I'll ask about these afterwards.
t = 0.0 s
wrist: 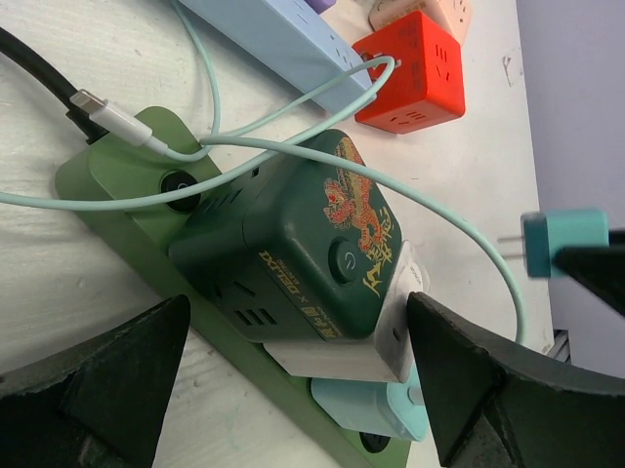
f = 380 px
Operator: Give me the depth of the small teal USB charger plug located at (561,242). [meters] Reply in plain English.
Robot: The camera is 0.234 metres from the small teal USB charger plug located at (561,242).
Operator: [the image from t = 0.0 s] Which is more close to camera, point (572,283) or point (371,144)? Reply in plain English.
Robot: The nearer one is point (371,144).
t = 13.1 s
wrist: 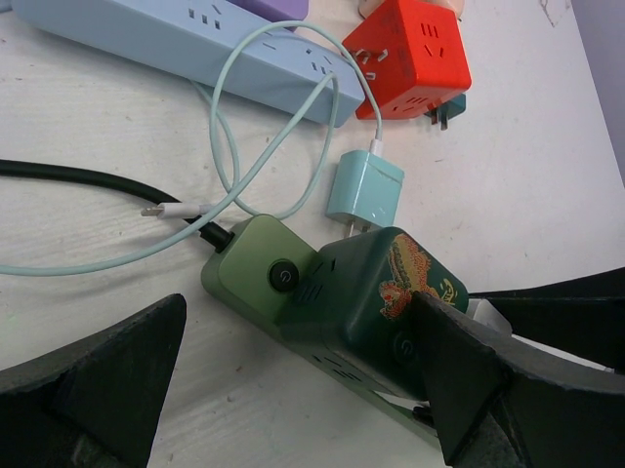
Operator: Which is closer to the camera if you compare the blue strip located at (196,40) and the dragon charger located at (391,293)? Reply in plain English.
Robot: The dragon charger is closer.
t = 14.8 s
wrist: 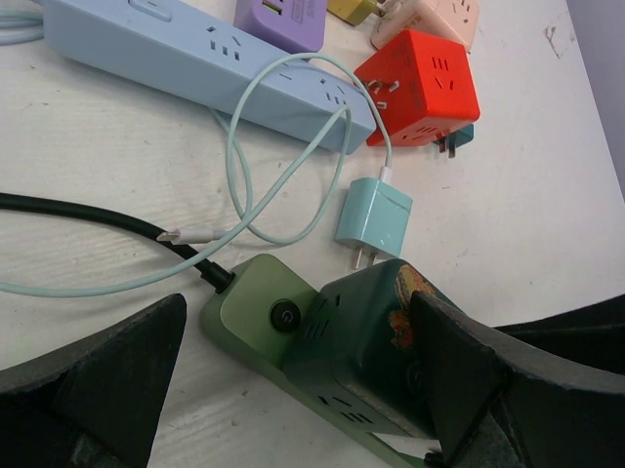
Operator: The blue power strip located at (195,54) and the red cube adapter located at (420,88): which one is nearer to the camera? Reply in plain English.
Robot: I'd say the blue power strip.
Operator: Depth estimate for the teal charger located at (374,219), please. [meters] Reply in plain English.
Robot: Estimated at 0.236 metres.
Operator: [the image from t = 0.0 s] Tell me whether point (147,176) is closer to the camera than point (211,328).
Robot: yep
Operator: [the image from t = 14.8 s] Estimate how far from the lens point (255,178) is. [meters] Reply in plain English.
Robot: 0.227 metres.
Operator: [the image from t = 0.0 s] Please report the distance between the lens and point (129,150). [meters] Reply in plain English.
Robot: Roughly 0.131 metres from the viewpoint.
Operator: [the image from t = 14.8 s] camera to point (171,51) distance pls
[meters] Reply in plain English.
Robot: Roughly 0.170 metres from the viewpoint.
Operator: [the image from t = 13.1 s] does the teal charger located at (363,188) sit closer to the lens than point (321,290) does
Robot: nope
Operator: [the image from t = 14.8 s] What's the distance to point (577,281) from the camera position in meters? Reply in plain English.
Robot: I'd say 0.430 metres.
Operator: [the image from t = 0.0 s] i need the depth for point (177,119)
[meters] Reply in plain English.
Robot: 0.149 metres.
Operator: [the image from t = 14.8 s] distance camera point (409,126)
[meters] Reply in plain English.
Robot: It's roughly 0.251 metres from the lens.
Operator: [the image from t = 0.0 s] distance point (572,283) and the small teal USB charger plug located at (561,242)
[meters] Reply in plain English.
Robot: ~0.504 metres
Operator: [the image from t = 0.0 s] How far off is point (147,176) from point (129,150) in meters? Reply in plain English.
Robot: Just about 0.011 metres.
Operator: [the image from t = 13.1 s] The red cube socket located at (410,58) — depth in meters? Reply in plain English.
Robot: It's roughly 0.229 metres from the lens.
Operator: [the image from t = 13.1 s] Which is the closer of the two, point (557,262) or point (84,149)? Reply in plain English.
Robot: Going with point (84,149).
